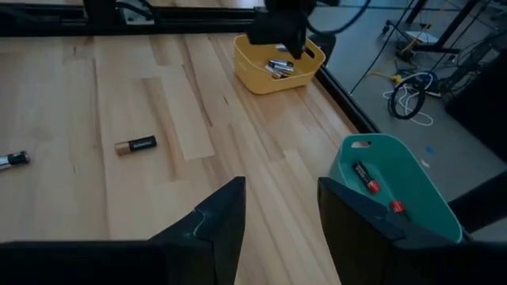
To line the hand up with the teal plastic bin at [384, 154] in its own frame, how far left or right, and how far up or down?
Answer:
right by 17.4 cm, down by 8.8 cm
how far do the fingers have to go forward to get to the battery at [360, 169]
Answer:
23.7 cm
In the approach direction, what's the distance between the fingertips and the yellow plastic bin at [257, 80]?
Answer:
33.5 cm
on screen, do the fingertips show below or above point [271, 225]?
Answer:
above
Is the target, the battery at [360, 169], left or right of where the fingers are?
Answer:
right
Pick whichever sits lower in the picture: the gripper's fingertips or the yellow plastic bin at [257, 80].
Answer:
the gripper's fingertips
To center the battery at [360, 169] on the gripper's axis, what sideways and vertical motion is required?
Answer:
right by 13.9 cm, down by 10.9 cm
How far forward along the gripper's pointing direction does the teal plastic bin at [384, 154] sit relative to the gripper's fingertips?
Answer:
24.4 cm
